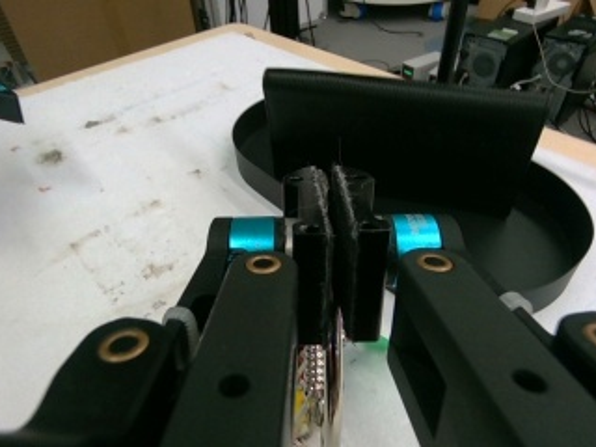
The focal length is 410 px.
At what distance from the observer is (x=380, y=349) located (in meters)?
0.230

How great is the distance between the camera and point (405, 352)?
0.266 feet

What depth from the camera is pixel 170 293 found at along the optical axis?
0.266 m

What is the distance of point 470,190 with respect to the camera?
29.5 centimetres

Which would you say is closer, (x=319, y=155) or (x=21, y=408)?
(x=21, y=408)

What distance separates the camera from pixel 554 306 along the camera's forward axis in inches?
9.69

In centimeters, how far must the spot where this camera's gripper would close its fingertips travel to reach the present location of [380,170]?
21.0

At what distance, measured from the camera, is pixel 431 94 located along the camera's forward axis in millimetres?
259

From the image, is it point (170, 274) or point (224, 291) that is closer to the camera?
point (224, 291)

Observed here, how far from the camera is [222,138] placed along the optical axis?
407 millimetres

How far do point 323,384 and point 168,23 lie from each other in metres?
2.022

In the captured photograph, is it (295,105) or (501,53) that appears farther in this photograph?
(501,53)

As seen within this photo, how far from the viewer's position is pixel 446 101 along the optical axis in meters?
0.257

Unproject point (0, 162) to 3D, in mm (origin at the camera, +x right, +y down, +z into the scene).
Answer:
(-294, -60, 393)

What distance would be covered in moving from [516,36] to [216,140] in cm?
136.6

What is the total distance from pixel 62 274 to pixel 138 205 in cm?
8.0

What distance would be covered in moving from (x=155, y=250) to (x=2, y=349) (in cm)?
10.8

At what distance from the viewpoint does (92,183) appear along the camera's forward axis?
360 millimetres

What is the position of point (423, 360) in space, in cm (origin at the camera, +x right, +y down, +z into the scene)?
(2.4, 2.6, 7.7)

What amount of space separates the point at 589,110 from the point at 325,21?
1.701 meters

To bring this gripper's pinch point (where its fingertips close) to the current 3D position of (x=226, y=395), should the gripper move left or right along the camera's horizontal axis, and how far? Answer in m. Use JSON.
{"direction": "left", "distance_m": 0.016}

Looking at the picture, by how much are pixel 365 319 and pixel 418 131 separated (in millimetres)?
213

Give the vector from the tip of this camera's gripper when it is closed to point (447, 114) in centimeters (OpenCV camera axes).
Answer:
(8.9, -7.7, 14.9)

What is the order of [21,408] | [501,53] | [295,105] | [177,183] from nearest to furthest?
[21,408] → [295,105] → [177,183] → [501,53]

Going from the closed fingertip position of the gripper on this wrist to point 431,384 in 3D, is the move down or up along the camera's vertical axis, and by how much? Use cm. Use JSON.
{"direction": "down", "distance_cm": 2.3}

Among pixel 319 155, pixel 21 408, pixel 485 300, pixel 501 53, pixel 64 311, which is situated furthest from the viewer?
pixel 501 53

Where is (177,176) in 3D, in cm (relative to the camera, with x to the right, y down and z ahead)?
(-10.8, -4.3, 36.2)
